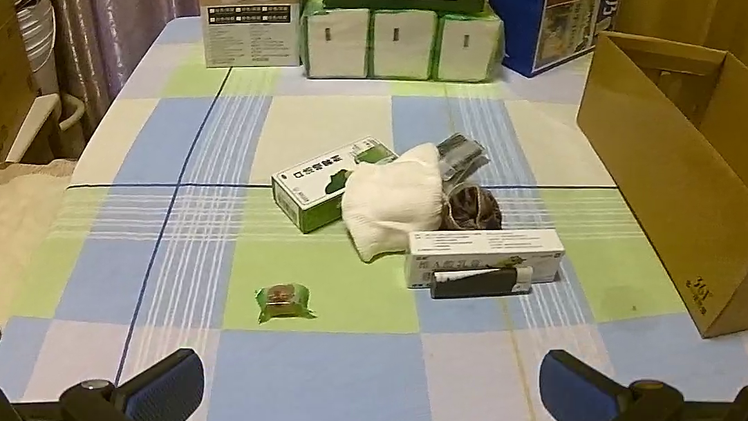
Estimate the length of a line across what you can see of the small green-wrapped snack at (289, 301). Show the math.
Actual size ≈ 3.8 cm
Edges: (258, 304), (308, 300)
Size in pixels = √((308 - 258)² + (304 - 300)²) = 50 px
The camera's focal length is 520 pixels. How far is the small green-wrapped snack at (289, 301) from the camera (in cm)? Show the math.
Distance = focal length × actual size / size in pixels = 520 × 3.8 / 50 = 39.5 cm
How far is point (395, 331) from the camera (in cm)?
37.7
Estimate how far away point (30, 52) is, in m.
1.220
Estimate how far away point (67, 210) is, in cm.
45.4
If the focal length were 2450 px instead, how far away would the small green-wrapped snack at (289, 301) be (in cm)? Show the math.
Distance = focal length × actual size / size in pixels = 2450 × 3.8 / 50 = 186.2 cm
